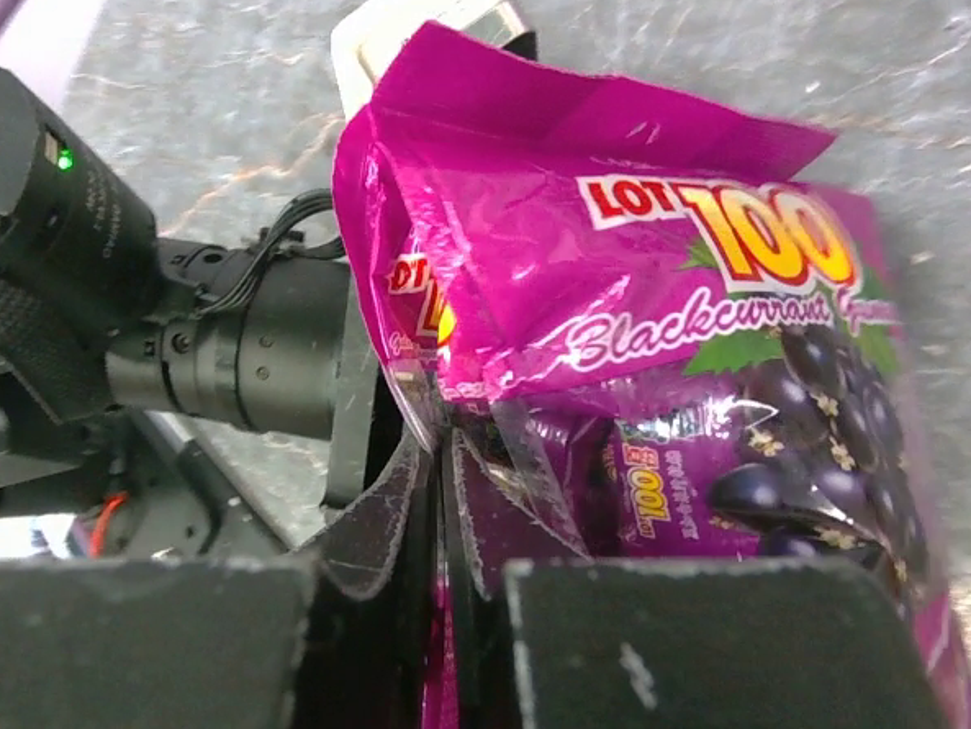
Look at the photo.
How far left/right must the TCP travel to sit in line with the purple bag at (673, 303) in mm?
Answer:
right by 45mm
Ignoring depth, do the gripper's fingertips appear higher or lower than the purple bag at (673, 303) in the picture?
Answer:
lower
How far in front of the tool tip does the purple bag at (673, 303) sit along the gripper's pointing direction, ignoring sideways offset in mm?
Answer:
5mm
